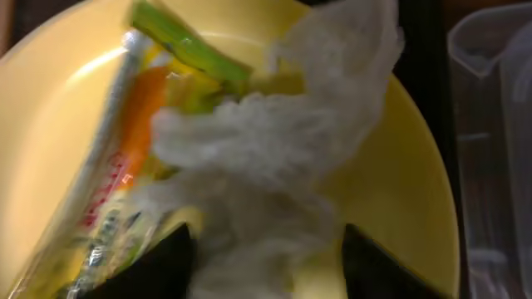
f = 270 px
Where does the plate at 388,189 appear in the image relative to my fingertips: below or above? Above
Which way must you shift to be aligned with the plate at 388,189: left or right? Right
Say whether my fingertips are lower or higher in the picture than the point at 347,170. Lower
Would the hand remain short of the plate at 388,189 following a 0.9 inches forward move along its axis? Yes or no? No
